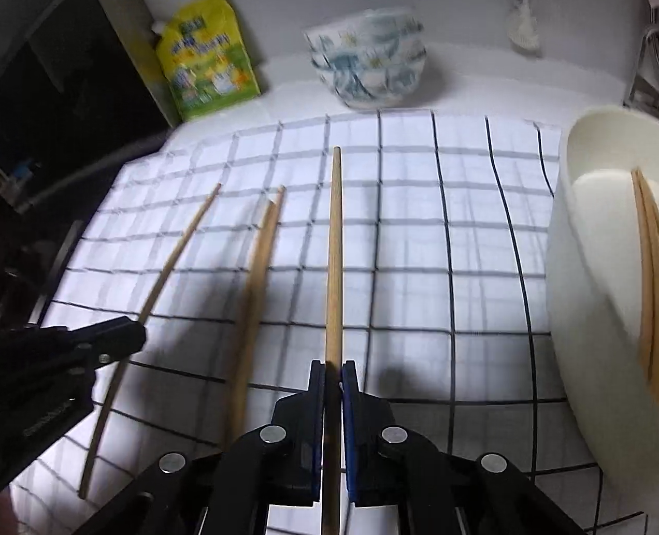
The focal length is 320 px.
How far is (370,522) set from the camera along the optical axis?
114 millimetres

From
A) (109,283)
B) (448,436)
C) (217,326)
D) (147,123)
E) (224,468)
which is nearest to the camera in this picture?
(224,468)

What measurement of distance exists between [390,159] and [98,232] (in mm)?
306

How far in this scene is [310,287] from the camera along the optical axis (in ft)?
0.637

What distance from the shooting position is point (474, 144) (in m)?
0.231

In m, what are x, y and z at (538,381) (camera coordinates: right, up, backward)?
(0.112, -0.058, -0.134)

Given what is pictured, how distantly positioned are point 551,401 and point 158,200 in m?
0.357

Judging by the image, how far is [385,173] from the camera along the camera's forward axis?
0.238 meters

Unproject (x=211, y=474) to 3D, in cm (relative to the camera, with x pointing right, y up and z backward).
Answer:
(-3.0, -5.1, -6.4)

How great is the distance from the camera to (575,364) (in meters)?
0.104

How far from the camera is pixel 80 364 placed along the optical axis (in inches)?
3.92

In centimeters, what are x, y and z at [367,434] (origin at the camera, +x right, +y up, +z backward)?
(1.1, -4.6, -7.8)

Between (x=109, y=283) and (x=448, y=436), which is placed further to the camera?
(x=109, y=283)

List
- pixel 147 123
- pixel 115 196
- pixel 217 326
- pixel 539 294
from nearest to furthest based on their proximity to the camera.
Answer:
pixel 539 294 < pixel 217 326 < pixel 115 196 < pixel 147 123

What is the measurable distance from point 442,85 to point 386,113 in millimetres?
133

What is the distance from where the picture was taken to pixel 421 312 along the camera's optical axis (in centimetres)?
17.1

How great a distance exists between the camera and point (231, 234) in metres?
0.235

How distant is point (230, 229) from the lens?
0.781 ft

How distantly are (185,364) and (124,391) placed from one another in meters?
0.058

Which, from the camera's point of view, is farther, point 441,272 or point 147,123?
point 147,123

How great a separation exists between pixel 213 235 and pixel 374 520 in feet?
0.730

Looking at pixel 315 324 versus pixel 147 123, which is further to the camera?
pixel 147 123

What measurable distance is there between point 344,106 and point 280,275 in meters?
0.221
